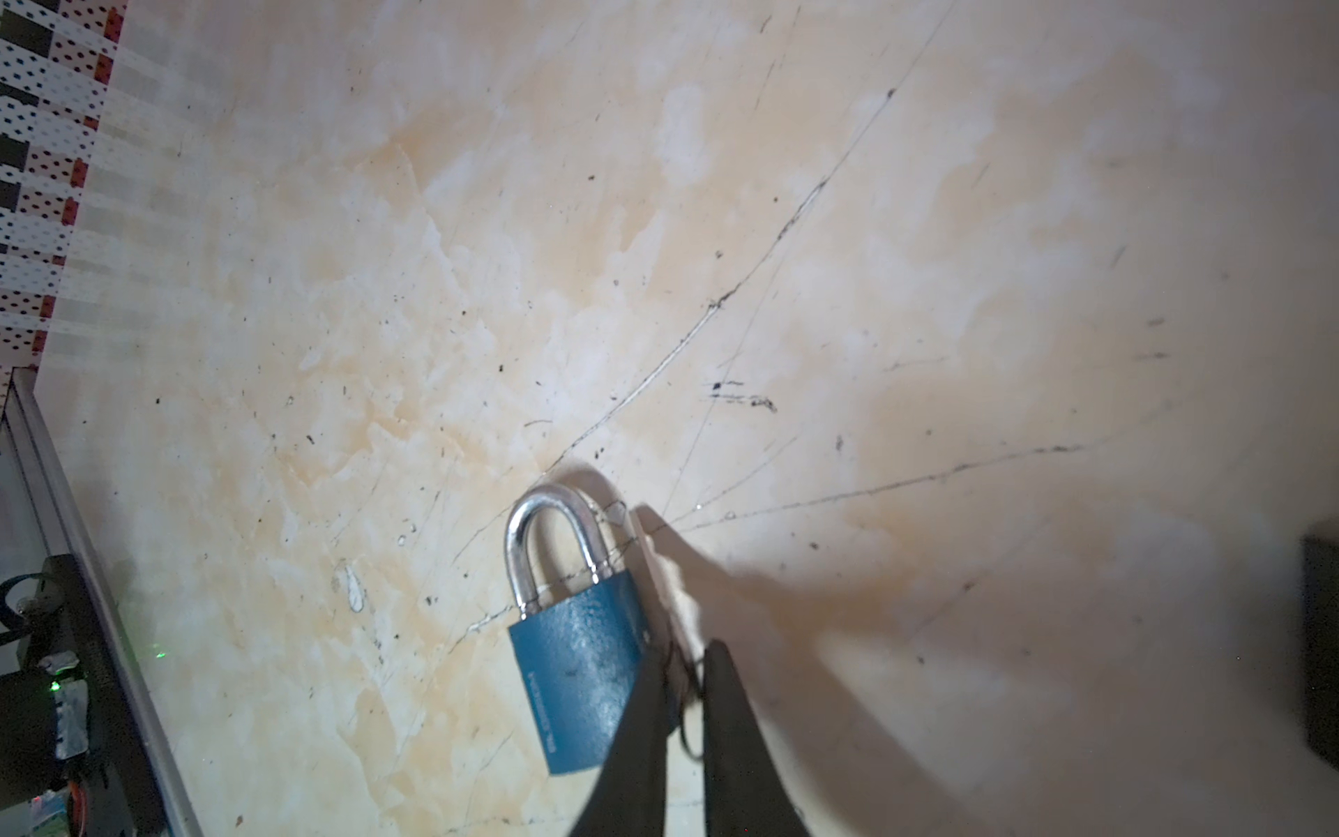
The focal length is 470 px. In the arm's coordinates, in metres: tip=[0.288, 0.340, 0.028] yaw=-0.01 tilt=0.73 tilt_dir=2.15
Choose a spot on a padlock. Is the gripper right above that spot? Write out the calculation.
Padlock: pixel (579, 643)
Where the gripper would land: (706, 647)
Gap right in the image ≈ -0.026 m
Gap up in the image ≈ 0.002 m
Image right, in the arm's axes = (cos(yaw), sin(yaw)) = (cos(-0.01), sin(-0.01)) = (1.000, -0.010)
Image up, in the arm's axes = (-sin(yaw), cos(yaw)) = (0.010, 1.000)
Move = gap right × image right + gap up × image up = -0.026 × (1.000, -0.010) + 0.002 × (0.010, 1.000) = (-0.026, 0.002) m
Target = tip + move = (0.288, 0.340) + (-0.026, 0.002) = (0.262, 0.342) m
Distance to move = √((-0.026)² + 0.002²) = 0.026 m
Lined up (within 0.02 m)? 0.026 ≥ 0.02, so no
